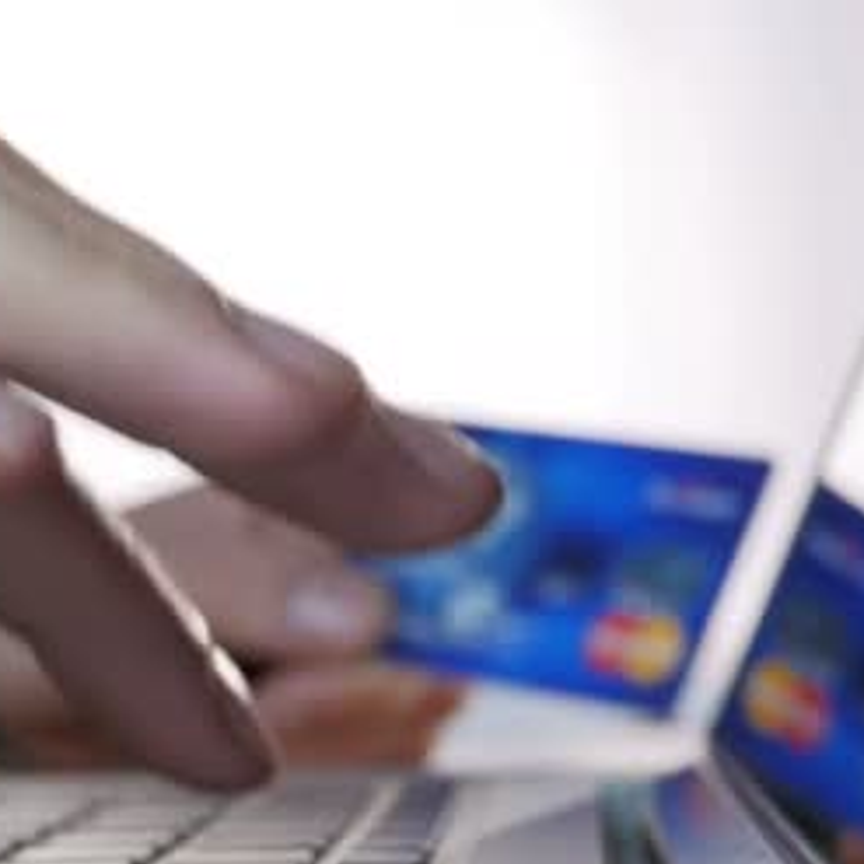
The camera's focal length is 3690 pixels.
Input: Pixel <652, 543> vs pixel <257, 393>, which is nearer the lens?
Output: pixel <257, 393>
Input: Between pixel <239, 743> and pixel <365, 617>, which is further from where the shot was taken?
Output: pixel <365, 617>
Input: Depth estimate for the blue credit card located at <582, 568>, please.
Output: approx. 21.1 in
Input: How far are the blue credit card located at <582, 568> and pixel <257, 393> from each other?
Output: approx. 9.0 in
